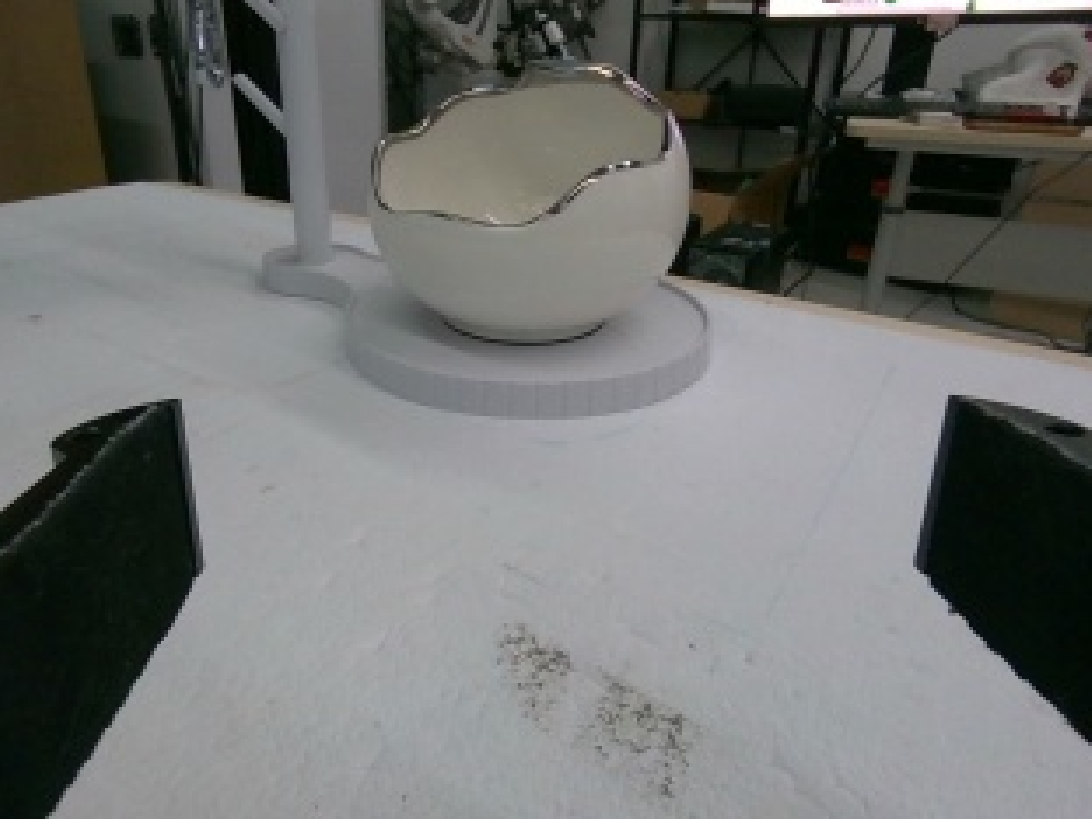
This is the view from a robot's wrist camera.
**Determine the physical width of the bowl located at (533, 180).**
12.1 cm

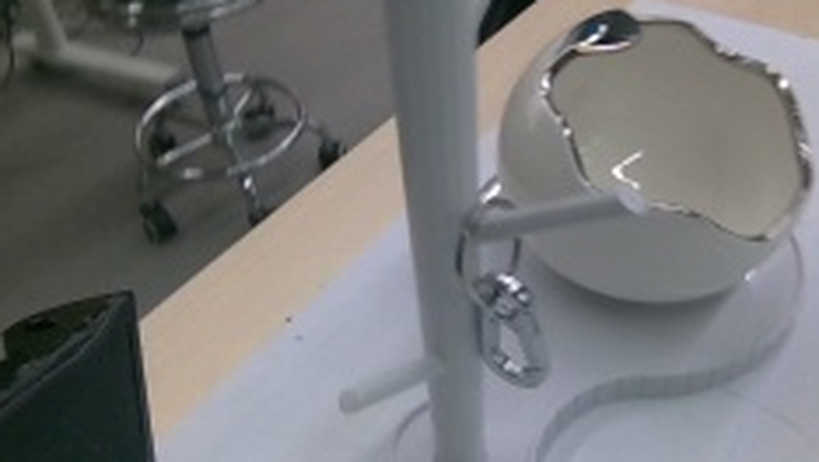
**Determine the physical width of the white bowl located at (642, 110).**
12.4 cm

